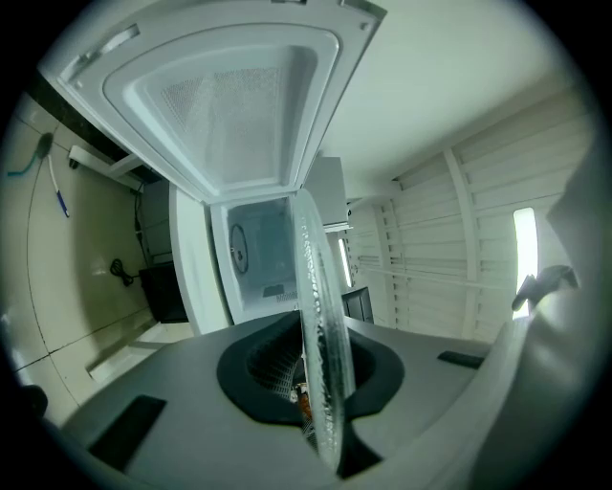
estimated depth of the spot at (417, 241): 1.845 m
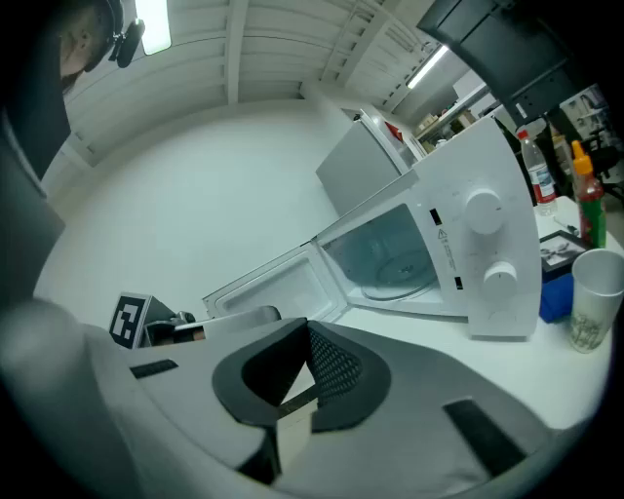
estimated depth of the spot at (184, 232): 0.762 m
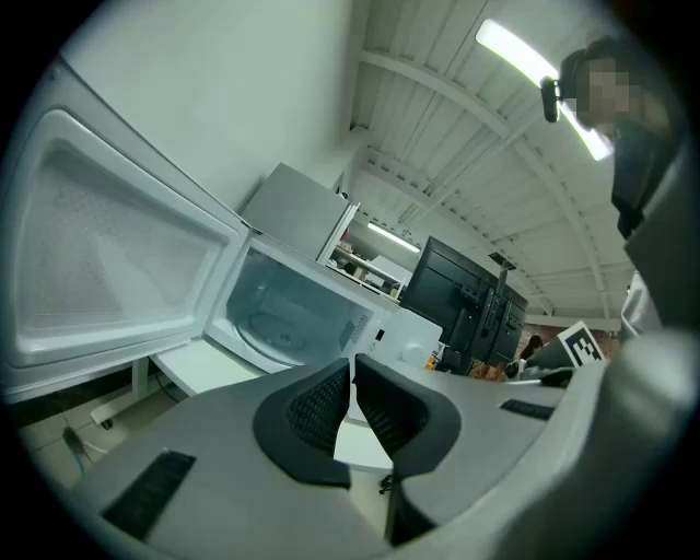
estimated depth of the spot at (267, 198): 0.810 m
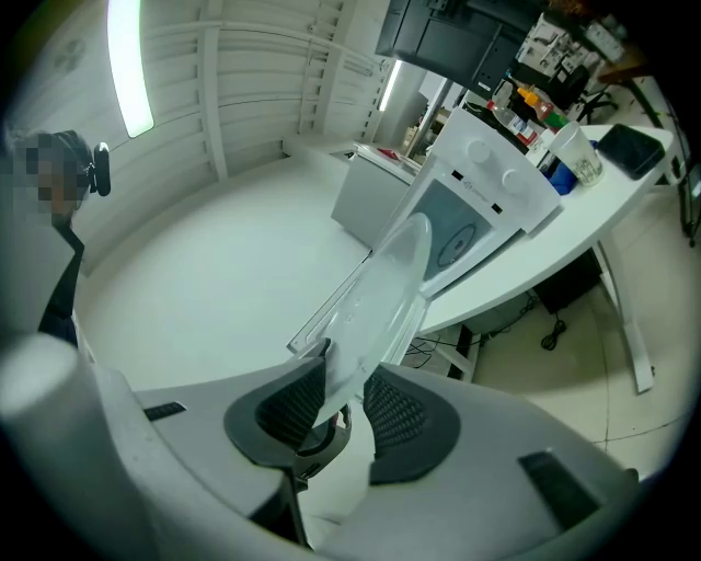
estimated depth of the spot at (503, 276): 0.270 m
